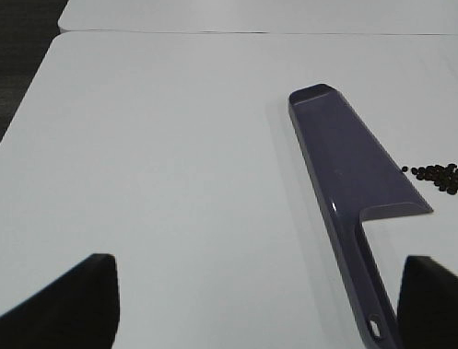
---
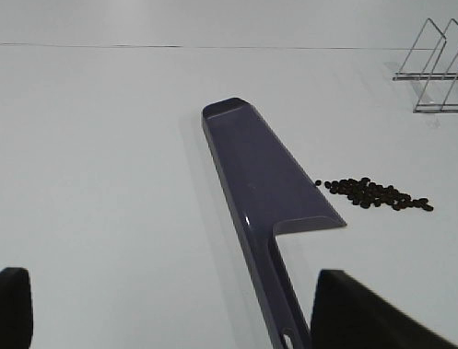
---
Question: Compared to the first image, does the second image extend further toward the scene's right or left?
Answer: Right.

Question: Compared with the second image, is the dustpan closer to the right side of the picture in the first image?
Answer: Yes.

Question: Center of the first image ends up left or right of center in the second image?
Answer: Left.

